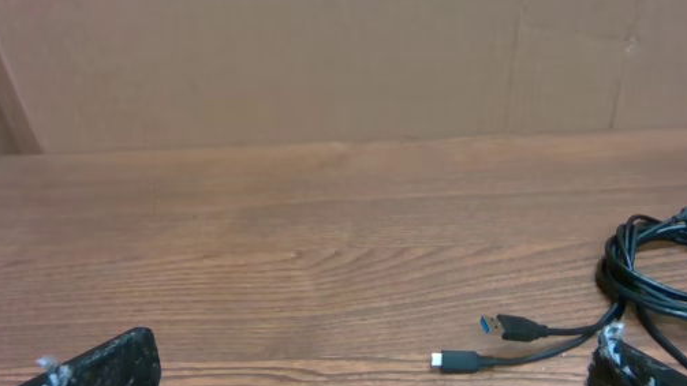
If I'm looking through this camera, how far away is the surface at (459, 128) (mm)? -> ~612 millimetres
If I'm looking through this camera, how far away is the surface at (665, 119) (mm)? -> ~579 millimetres
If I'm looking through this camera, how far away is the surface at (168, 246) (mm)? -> ~441 millimetres
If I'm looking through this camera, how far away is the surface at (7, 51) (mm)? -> ~615 millimetres
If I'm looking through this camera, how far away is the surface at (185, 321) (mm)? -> ~348 millimetres
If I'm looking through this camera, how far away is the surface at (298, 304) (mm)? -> ~351 millimetres
